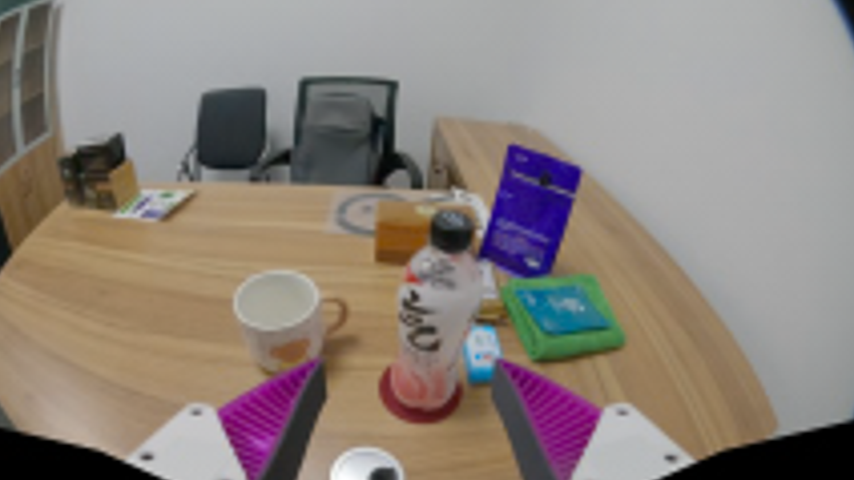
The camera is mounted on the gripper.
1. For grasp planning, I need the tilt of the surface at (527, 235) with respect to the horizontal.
77°
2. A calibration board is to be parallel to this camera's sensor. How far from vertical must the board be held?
33°
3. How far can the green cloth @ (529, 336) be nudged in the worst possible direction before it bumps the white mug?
21.1 centimetres
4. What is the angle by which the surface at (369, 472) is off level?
1°
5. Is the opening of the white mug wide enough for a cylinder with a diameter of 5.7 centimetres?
yes
